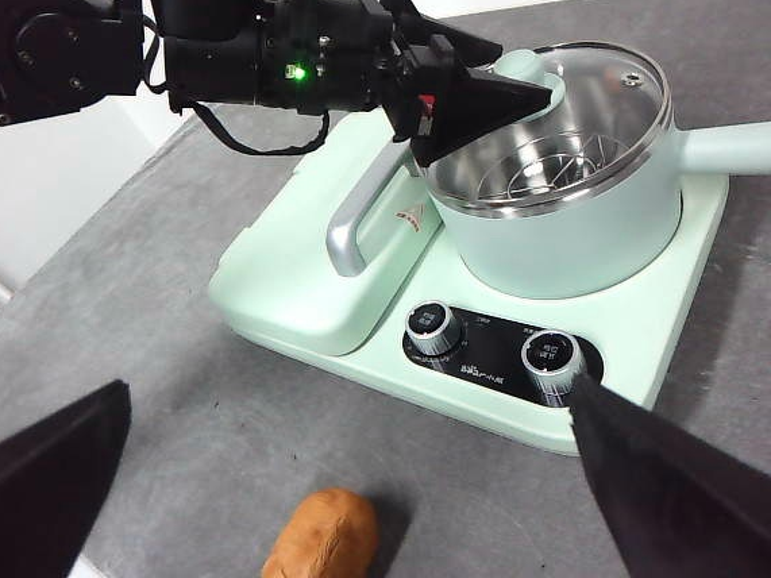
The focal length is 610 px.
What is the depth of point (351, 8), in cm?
31.9
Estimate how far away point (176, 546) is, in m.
0.467
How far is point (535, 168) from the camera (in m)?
0.428
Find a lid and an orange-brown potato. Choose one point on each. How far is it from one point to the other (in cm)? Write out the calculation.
Lid: at (589, 139), depth ≈ 42.3 cm
Orange-brown potato: at (328, 540), depth ≈ 36.4 cm
Difference across the image ≈ 30.7 cm
Depth difference = 42.3 − 36.4 = 5.9 cm
Total distance = √(difference across the image² + depth difference²) = √(30.7² + 5.9²) = 31.3 cm
